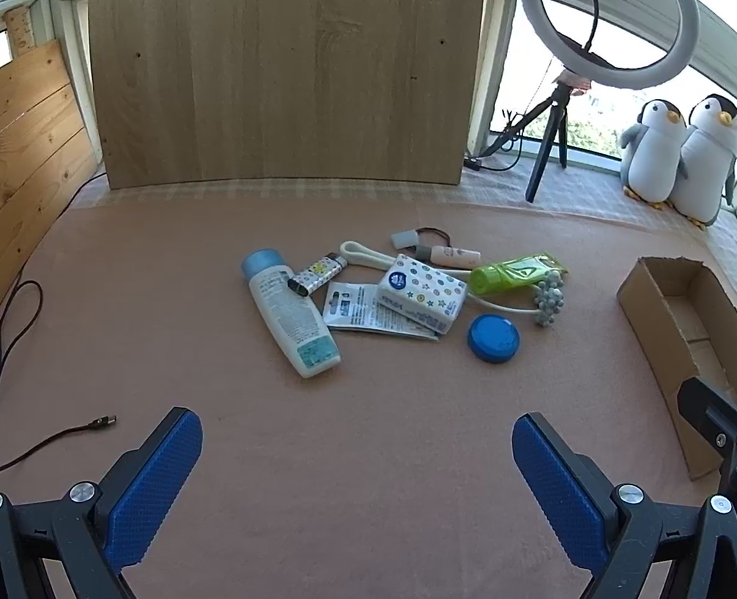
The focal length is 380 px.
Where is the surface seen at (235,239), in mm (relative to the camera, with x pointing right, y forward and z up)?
(-155, 419, 70)

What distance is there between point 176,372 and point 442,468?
9.43 inches

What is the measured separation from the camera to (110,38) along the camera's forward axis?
0.341m

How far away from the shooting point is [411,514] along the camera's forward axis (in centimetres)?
24.1

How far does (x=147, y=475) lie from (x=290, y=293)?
270 millimetres

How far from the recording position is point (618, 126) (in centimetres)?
59.8

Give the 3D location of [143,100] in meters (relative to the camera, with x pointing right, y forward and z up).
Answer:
(-0.317, 0.411, 0.284)

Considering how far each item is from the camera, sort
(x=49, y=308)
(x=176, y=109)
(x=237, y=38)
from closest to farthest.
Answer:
(x=49, y=308) → (x=237, y=38) → (x=176, y=109)

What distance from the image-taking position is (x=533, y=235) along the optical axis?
46.4 cm

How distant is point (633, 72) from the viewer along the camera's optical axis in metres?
0.356

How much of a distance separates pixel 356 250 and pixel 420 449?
0.718 ft

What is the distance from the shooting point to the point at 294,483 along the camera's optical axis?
0.251 metres

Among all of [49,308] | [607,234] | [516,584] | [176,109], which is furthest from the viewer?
[607,234]

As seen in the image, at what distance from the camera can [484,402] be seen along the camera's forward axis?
30.6 centimetres

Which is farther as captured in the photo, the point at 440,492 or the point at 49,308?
the point at 49,308

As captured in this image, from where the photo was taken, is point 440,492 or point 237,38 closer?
point 440,492

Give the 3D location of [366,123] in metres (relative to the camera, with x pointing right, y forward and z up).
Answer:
(-0.001, 0.469, 0.237)

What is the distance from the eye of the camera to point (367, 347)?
336mm

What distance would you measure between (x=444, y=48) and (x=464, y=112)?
95mm

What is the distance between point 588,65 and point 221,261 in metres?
0.554

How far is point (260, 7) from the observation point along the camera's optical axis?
0.356 metres

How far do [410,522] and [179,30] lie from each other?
0.600 m

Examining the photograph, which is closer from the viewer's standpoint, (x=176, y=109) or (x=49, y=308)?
(x=49, y=308)
